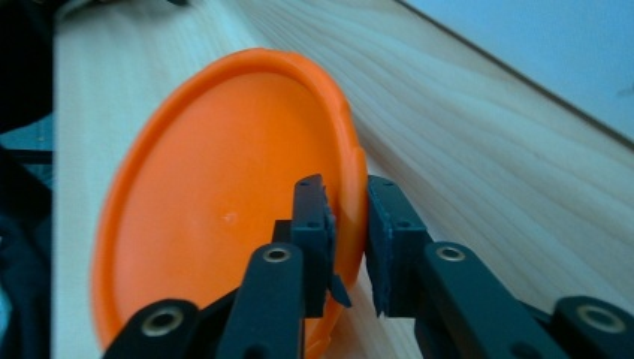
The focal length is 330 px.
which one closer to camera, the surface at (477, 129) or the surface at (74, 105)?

Going with the surface at (477, 129).

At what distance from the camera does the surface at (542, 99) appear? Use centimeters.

Somewhere near 15.1 cm.

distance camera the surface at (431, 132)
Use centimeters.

Its depth is about 15.9 cm.

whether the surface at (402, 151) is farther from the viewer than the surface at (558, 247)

yes

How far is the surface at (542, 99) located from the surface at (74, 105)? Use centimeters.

Close to 32.8 cm.

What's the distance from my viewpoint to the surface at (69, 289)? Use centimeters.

The camera is 16.9 cm from the surface at (69, 289).

